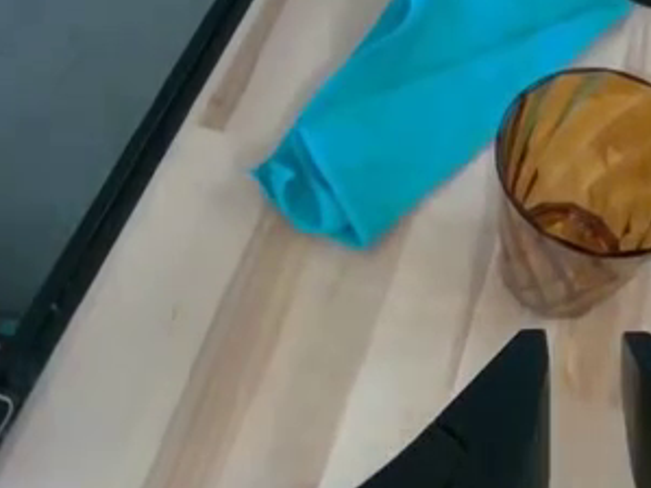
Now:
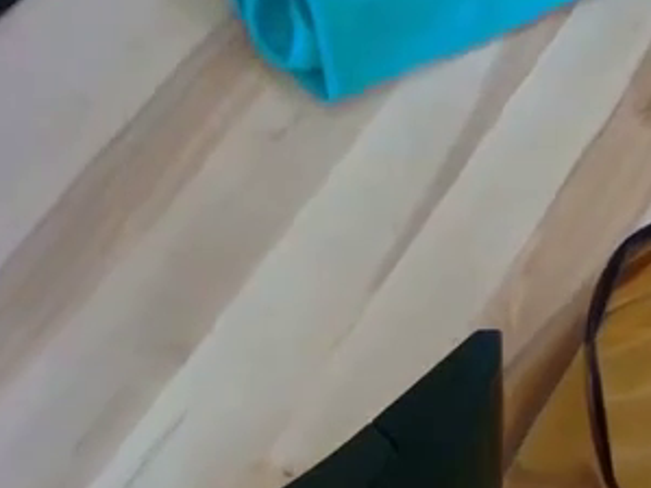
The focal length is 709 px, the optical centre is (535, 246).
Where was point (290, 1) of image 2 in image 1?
[309, 179]
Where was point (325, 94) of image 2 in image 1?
[359, 242]
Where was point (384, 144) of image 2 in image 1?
[419, 267]
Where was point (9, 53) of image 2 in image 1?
[111, 296]
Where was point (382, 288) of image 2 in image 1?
[455, 385]
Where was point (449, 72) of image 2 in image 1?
[453, 191]
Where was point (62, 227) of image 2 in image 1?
[188, 419]
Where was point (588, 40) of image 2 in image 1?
hidden
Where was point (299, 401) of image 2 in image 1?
out of view
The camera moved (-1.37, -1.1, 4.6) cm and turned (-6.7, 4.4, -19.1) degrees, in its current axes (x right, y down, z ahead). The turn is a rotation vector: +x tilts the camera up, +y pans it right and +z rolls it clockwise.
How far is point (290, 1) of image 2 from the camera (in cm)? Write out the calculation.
Match in image 1: (309, 179)
Lens distortion: small
With the camera's turn undone = (309, 179) rotated by (6.7, -4.4, 19.1) degrees = (293, 9)
Shift in y = 9 − 1 = 8 px, too small to triangulate
Depth ≈ 30.7 cm
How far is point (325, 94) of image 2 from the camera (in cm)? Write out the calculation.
Match in image 1: (359, 242)
Lens distortion: small
With the camera's turn undone = (359, 242) rotated by (6.7, -4.4, 19.1) degrees = (324, 90)
Shift in y = 90 − 94 = -4 px, too small to triangulate
Depth ≈ 31.3 cm
